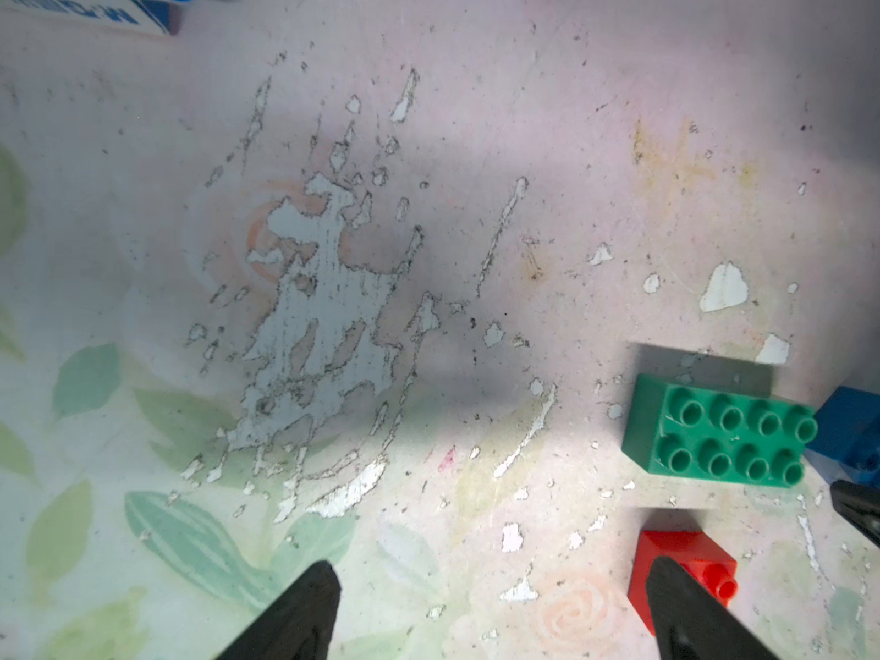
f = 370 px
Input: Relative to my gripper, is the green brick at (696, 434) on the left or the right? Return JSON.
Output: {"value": "right"}
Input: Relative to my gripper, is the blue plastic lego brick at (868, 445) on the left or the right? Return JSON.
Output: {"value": "right"}
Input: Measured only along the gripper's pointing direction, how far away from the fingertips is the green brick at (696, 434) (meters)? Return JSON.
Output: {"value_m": 0.04}
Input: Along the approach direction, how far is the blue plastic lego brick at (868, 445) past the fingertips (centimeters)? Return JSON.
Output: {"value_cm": 5}
